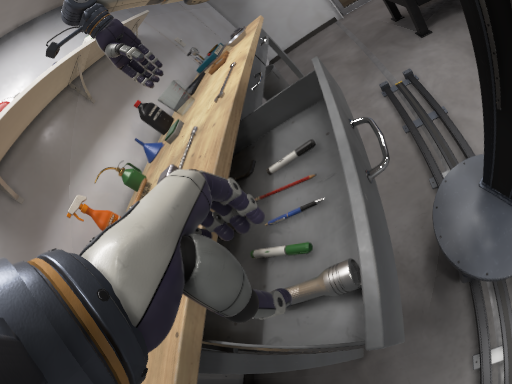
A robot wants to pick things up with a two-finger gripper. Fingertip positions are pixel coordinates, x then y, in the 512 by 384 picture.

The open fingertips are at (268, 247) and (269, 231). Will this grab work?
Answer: No

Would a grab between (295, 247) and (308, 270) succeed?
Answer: No

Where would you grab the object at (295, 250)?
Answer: [[279, 262], [282, 243]]

